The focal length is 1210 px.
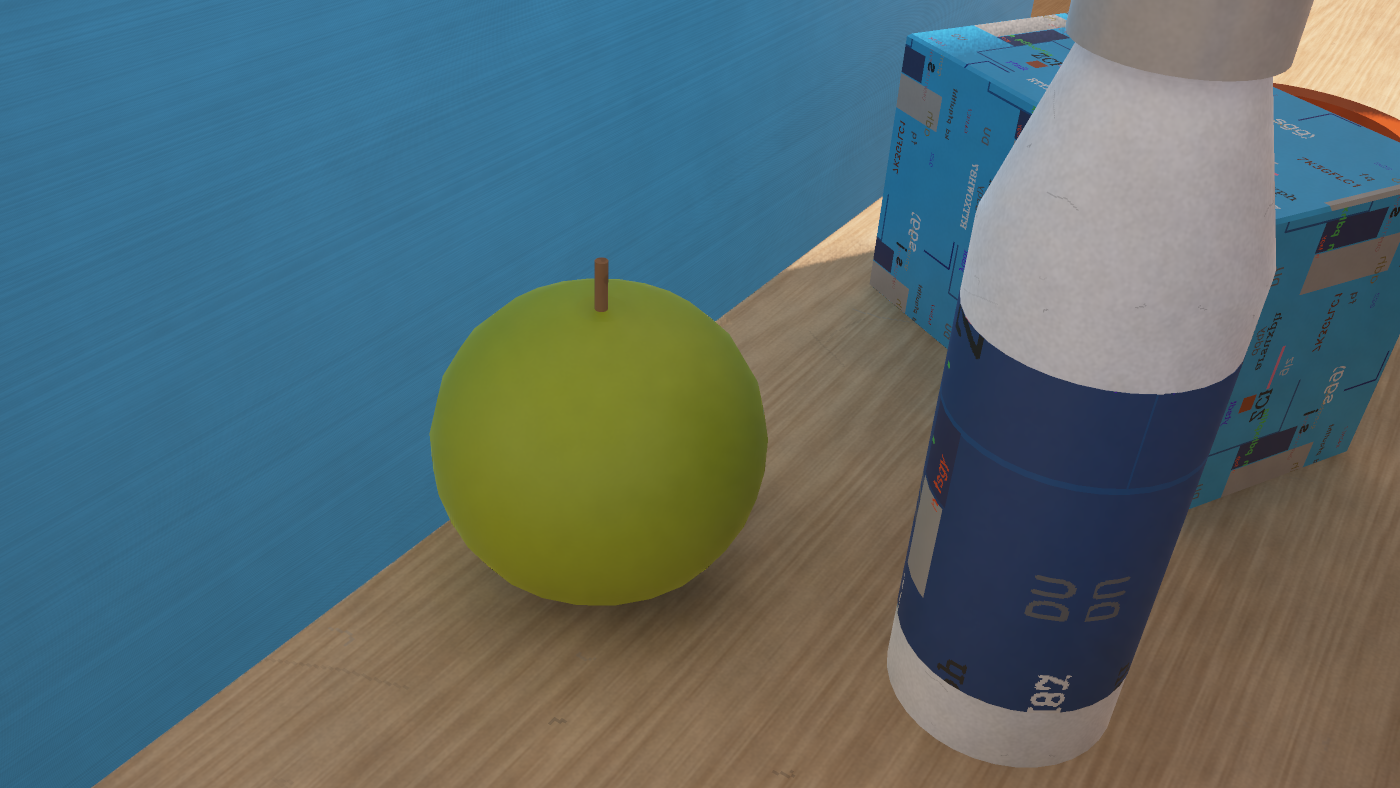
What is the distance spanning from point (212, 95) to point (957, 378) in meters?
0.475

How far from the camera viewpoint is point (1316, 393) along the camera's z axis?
0.282 m

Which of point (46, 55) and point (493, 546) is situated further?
point (46, 55)

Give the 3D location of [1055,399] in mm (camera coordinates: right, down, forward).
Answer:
(52, 1, 177)

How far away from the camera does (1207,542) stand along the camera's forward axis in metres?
0.275

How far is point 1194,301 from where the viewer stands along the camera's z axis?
16.5 centimetres

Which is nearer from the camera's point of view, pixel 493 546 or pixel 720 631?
pixel 493 546

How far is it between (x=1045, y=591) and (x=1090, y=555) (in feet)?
0.033

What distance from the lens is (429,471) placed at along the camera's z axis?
805 millimetres

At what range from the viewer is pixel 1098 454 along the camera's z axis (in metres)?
0.180

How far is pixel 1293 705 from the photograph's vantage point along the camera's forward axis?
0.777 feet

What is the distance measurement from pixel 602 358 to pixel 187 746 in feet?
0.332

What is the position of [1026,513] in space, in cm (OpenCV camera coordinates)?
(5.1, 1.9, 19.0)

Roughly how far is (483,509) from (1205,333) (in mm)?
124

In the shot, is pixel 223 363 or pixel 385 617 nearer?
pixel 385 617

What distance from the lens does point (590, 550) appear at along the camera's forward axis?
21.7 centimetres

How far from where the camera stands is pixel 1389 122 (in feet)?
1.405
